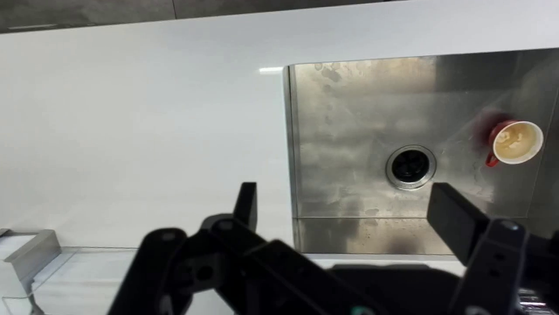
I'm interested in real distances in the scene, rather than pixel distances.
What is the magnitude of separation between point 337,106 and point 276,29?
0.266 m

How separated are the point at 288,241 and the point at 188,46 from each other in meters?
0.439

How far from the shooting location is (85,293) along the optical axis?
0.714m

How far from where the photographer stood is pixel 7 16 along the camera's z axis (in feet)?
4.588

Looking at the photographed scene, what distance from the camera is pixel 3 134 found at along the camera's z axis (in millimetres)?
682

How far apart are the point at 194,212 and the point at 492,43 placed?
2.073ft

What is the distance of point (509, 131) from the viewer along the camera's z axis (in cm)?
70.3

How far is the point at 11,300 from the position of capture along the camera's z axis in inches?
28.55

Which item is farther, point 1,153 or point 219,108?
point 1,153

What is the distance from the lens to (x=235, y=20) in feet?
1.760

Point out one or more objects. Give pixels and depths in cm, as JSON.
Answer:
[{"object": "steel sink", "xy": [358, 131], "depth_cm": 75.9}]

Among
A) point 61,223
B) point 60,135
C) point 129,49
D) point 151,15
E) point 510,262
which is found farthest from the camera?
point 151,15

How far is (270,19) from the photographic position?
1.737 ft

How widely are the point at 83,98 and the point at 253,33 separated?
0.363 m

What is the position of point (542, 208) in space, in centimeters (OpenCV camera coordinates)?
(62.1, 11.9, 76.3)

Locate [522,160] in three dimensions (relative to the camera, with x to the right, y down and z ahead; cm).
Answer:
(51.5, 0.4, 68.5)

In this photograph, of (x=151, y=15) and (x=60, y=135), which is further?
(x=151, y=15)

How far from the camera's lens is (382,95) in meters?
0.721
